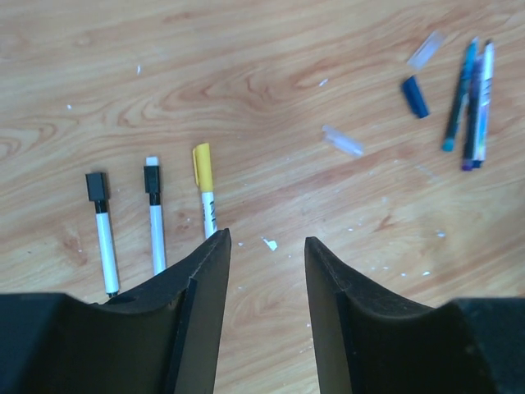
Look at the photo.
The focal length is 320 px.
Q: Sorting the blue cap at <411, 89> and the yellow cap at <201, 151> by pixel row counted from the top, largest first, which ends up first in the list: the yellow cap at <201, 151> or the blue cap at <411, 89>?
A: the yellow cap
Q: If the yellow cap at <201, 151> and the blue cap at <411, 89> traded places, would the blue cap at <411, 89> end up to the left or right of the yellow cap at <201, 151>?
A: left
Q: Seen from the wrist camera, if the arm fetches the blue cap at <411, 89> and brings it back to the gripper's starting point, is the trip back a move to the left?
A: yes
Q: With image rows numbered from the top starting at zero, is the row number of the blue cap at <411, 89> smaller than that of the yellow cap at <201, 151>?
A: yes
